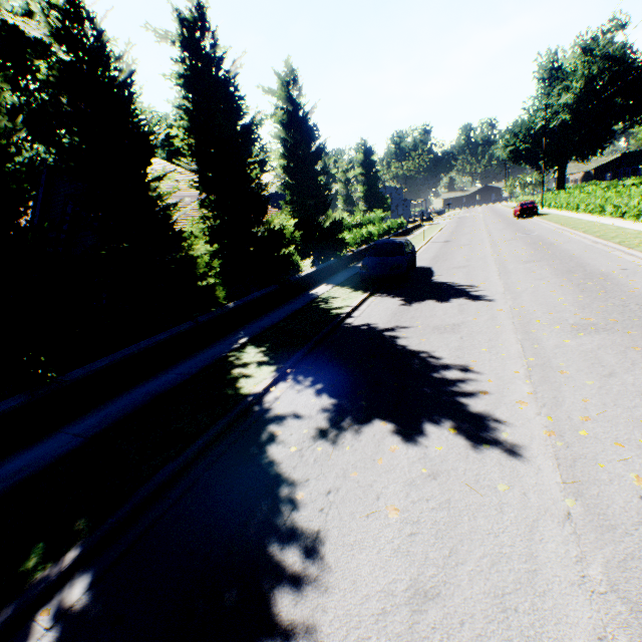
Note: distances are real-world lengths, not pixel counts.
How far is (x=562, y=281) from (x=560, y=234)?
12480 millimetres

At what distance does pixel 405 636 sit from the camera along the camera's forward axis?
2.28 metres

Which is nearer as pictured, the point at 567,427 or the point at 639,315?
the point at 567,427

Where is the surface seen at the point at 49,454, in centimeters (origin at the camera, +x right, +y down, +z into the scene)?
(-427, 211, 505)

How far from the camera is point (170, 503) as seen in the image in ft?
12.6

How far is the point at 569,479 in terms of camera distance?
328 centimetres

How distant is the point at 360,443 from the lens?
4.30 meters

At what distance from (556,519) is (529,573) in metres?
0.65

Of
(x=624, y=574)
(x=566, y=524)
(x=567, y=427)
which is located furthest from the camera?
(x=567, y=427)

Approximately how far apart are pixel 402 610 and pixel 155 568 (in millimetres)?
2308

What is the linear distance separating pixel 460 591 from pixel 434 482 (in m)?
1.09

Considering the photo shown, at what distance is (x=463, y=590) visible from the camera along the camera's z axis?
249 centimetres

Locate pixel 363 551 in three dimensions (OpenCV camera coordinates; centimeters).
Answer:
(39, 209, 291)

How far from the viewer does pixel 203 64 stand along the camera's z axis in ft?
33.9

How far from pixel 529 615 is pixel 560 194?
4409 cm

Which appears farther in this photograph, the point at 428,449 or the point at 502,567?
the point at 428,449

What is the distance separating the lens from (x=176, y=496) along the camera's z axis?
12.9 ft

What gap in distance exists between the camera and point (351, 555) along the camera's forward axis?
2.90 metres

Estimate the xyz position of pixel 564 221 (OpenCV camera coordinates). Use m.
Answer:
(18.74, -7.69, 24.73)

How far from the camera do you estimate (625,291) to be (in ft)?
27.1

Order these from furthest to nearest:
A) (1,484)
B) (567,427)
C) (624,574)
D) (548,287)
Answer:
(548,287) > (1,484) > (567,427) > (624,574)

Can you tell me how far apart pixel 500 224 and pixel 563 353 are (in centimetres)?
3128

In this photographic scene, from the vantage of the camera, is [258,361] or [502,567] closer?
[502,567]
